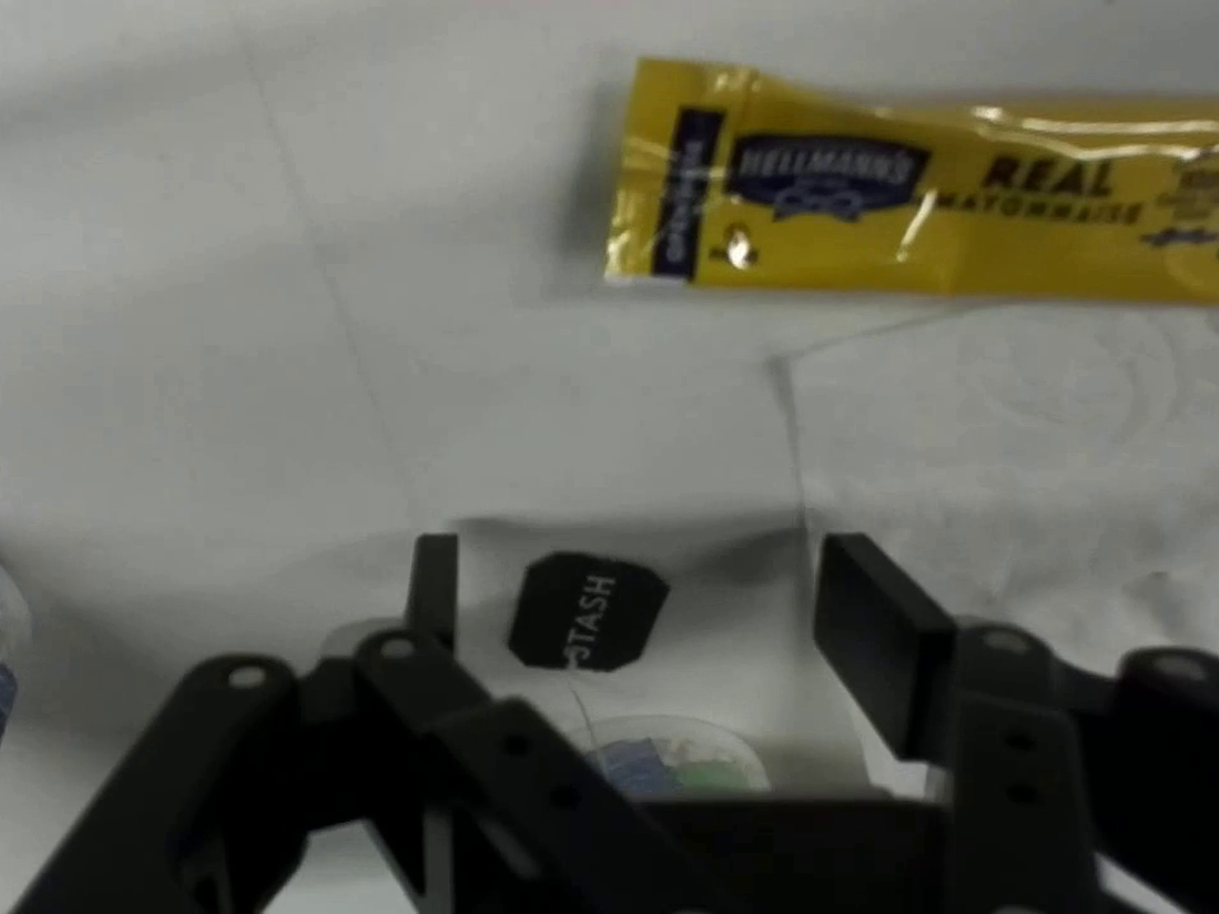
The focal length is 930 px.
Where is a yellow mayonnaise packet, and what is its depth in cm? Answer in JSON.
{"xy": [1104, 198], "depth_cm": 12.5}
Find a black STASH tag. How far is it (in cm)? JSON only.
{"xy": [589, 598], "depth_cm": 18.7}
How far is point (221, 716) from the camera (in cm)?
10.6
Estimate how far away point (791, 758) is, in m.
0.222
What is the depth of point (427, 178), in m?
0.131
